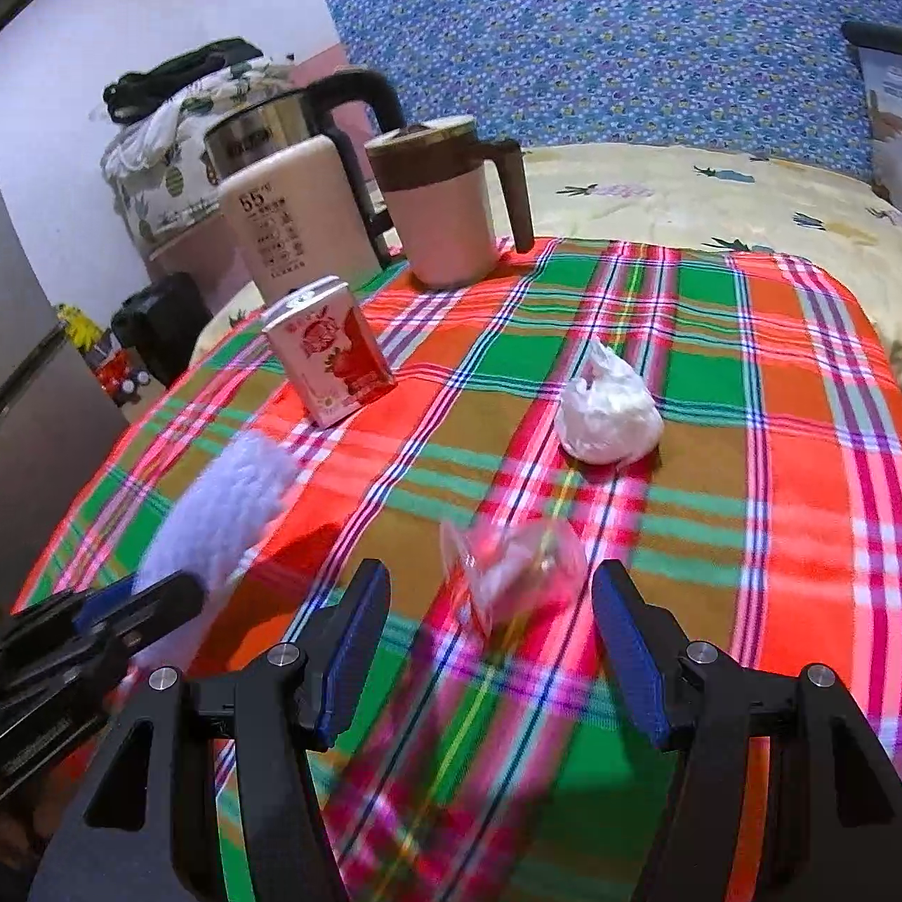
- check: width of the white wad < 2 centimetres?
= No
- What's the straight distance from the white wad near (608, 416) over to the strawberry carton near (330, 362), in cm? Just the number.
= 15.0
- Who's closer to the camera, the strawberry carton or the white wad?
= white wad
